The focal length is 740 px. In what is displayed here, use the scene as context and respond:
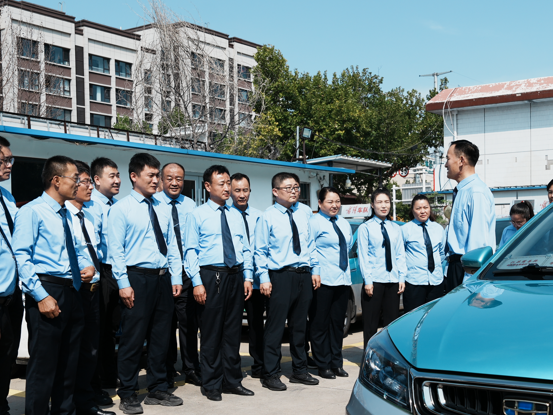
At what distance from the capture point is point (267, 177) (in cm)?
1702

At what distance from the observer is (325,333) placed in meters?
7.11

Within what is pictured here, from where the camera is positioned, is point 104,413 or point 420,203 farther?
point 420,203

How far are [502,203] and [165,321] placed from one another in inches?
1046

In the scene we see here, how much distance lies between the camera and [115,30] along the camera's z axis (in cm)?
5485

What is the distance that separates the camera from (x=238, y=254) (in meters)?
6.46

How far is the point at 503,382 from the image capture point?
86.6 inches

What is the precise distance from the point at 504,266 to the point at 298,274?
11.6 ft

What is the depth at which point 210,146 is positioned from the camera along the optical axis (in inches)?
1191

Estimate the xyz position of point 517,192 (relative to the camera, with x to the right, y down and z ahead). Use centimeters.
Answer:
(1014, -65, 3052)

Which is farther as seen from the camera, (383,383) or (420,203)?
(420,203)

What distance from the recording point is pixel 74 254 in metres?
5.01

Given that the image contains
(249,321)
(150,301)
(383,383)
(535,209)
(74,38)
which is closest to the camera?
(383,383)

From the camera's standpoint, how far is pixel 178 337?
25.2ft

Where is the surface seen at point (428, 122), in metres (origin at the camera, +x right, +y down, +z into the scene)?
(8.85, -4.92, 43.02)

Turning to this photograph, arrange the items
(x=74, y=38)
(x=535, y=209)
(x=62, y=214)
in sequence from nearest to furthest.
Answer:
(x=62, y=214), (x=535, y=209), (x=74, y=38)

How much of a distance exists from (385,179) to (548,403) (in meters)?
37.9

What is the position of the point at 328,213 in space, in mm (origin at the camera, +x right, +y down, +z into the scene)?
(529, 62, 7433)

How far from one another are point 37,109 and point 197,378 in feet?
93.2

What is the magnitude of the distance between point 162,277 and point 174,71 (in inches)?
1008

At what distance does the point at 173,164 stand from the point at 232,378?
189cm

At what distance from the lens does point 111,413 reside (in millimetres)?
5599

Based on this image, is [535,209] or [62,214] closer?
[62,214]
